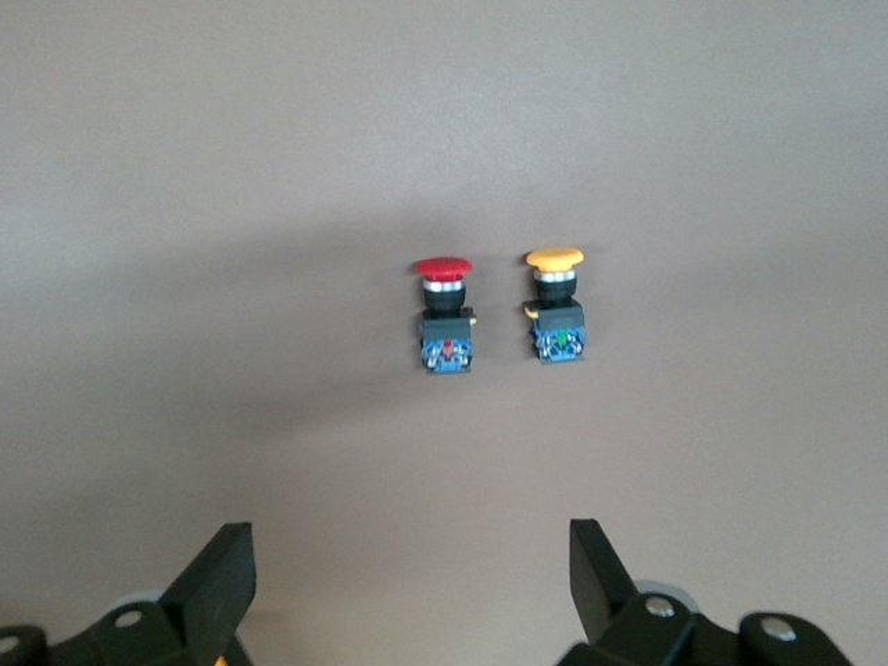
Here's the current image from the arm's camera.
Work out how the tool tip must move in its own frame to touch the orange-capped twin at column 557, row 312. Right by 89 mm, then up by 50 mm, then forward by 216 mm.
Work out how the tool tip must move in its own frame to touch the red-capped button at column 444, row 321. Right by 11 mm, then up by 45 mm, then forward by 211 mm.
